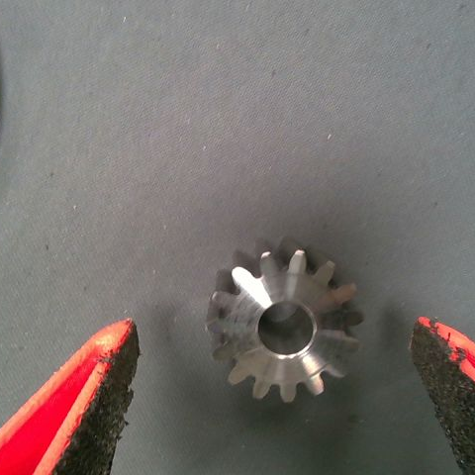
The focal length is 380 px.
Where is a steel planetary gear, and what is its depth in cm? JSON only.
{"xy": [280, 319], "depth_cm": 11.4}
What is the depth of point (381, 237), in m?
0.12
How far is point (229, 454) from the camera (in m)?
0.13
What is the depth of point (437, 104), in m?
0.12
